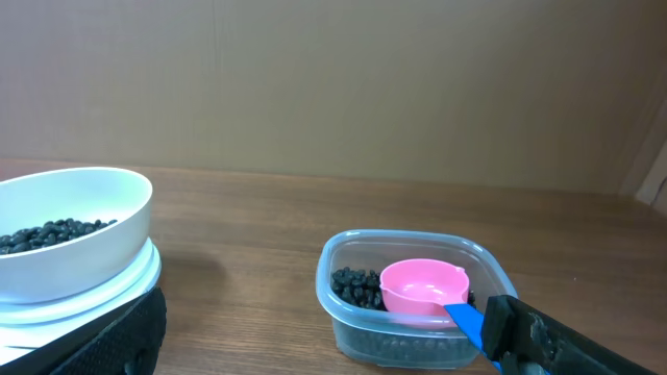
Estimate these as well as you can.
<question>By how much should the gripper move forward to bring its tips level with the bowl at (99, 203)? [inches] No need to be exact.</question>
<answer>10</answer>
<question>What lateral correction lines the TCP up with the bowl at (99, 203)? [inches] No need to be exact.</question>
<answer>left: 10</answer>
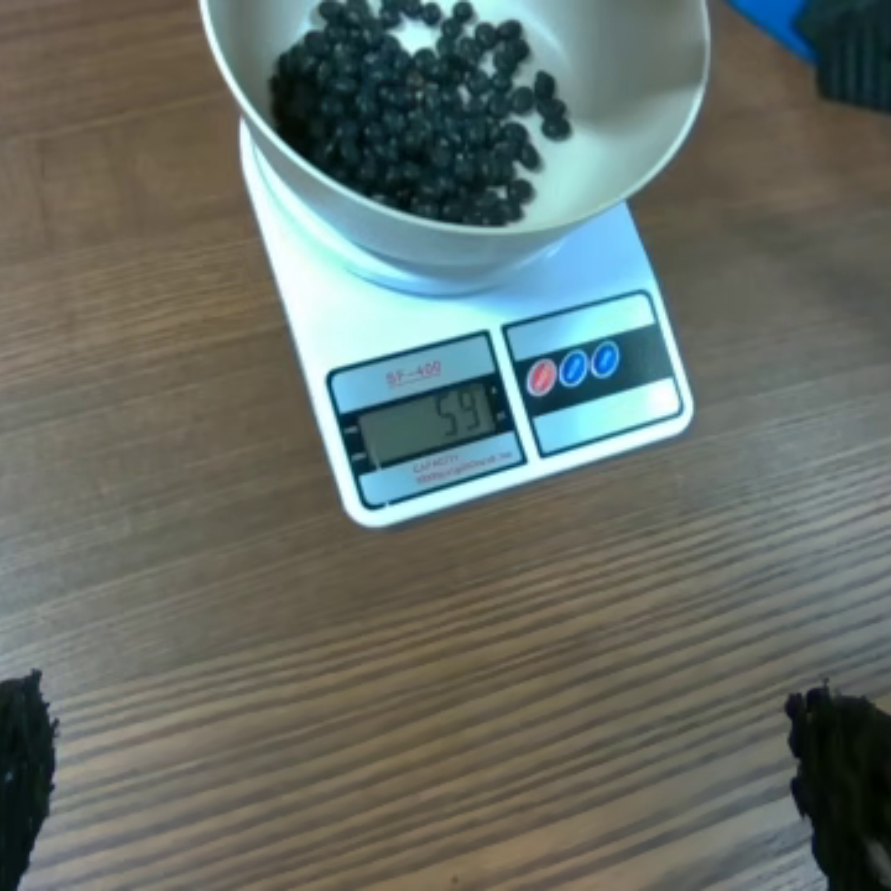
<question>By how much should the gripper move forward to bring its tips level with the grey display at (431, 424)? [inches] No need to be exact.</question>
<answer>8</answer>
